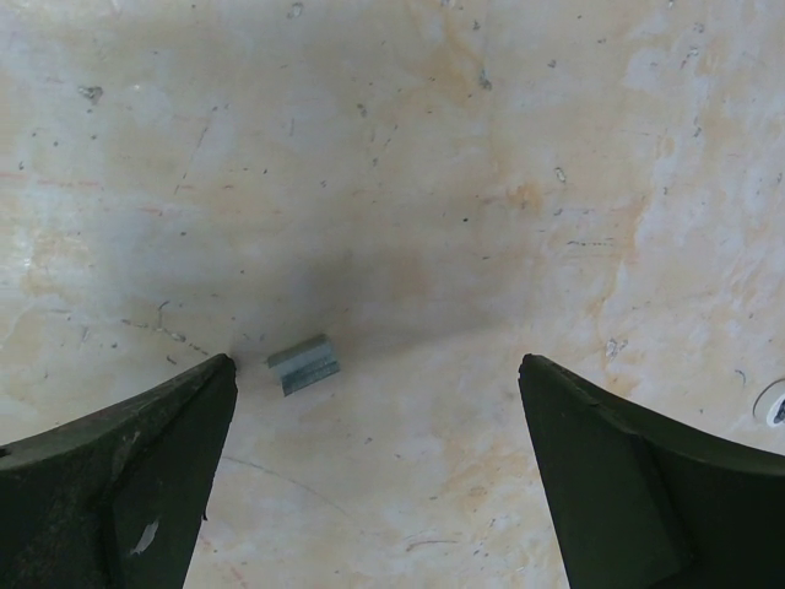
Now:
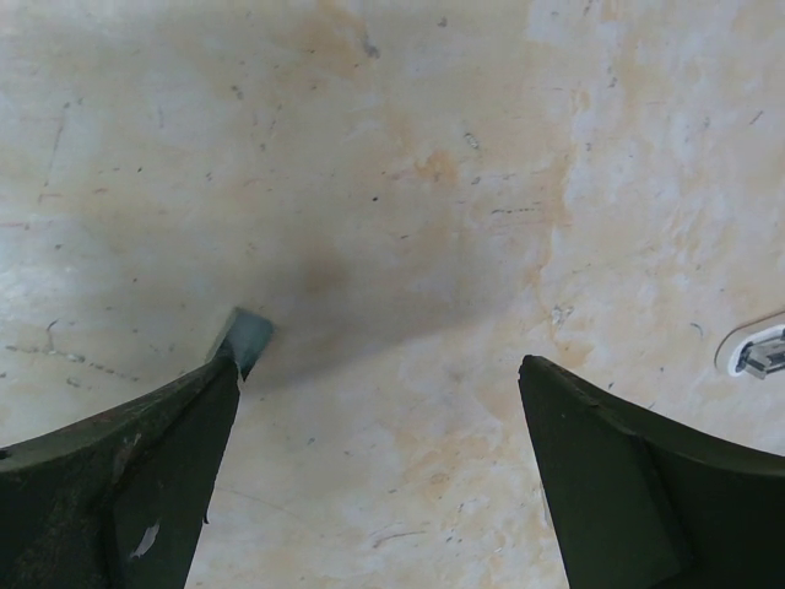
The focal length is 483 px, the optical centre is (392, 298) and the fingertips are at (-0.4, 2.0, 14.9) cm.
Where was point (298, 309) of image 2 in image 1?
[378, 315]
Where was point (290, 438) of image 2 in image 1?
[350, 435]
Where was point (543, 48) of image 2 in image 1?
[638, 95]
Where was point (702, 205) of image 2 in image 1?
[763, 256]
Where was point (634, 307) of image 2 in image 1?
[685, 347]
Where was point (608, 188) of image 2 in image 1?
[678, 231]
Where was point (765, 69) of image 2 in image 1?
out of view
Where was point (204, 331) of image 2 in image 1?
[293, 326]
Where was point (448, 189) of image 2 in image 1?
[532, 217]
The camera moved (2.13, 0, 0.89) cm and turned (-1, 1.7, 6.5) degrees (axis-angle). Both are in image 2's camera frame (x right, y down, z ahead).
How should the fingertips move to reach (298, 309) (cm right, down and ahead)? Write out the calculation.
Match in image 1: (378, 315)
Lens distortion: small
With the camera's turn undone = (378, 315) rotated by (1, -1.7, -6.5) degrees = (365, 309)
Parallax in x = 365 - 298 = 67 px
Pixels from centre = 365 - 392 = -27 px
Depth = (focal length * move right - pixels from centre * move ahead) / parallax = (483 * 2.13 - (-27) * 0.89) / 67 = (1028.79 - (-24.03)) / 67 = 1052.82 / 67 = 15.7 cm
Right of the camera = (x - centre x) * depth / focal length = (298 - 392) * 15.7 / 483 = -3.1 cm
Down from the camera = (y - centre y) * depth / focal length = (309 - 298) * 15.7 / 483 = 0.4 cm
Offset = (right, down, depth) - fingertips = (-3.1, 0.4, 15.7) - (-0.4, 2.0, 14.9) = (-2.7, -1.6, 0.8) cm
Between the fingers? no
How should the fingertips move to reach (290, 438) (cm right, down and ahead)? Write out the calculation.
Match in image 1: (350, 435)
Lens distortion: small
With the camera's turn undone = (350, 435) rotated by (1, -1.7, -6.5) degrees = (351, 431)
Parallax in x = 351 - 290 = 61 px
Pixels from centre = 351 - 392 = -41 px
Depth = (focal length * move right - pixels from centre * move ahead) / parallax = (483 * 2.13 - (-41) * 0.89) / 61 = (1028.79 - (-36.49)) / 61 = 1065.28 / 61 = 17.5 cm
Right of the camera = (x - centre x) * depth / focal length = (290 - 392) * 17.5 / 483 = -3.7 cm
Down from the camera = (y - centre y) * depth / focal length = (438 - 298) * 17.5 / 483 = 5.1 cm
Offset = (right, down, depth) - fingertips = (-3.7, 5.1, 17.5) - (-0.4, 2.0, 14.9) = (-3.3, 3.1, 2.6) cm
Between the fingers? no
